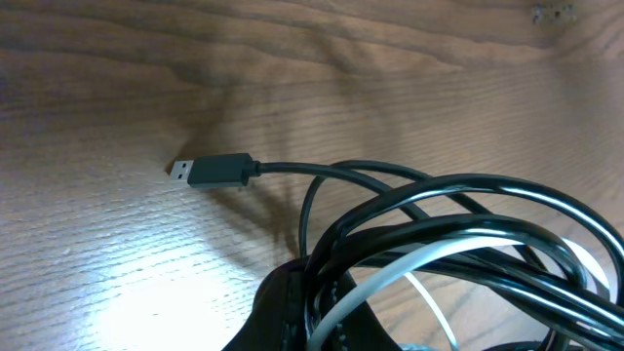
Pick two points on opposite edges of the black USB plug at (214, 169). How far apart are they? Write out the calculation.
Real size ≈ 1.5 cm
Edge pixels: (214, 156), (216, 187)
Apparent size = √((216 - 214)² + (187 - 156)²) = 31 px
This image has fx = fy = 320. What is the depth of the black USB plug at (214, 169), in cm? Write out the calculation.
Distance = focal length × real size / apparent size = 320 × 1.5 / 31 = 15.5 cm
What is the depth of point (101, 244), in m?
0.14
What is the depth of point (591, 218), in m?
0.09
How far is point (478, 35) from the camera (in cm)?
25.5
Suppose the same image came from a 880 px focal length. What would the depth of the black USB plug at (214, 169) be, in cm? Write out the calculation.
Distance = focal length × real size / apparent size = 880 × 1.5 / 31 = 42.6 cm
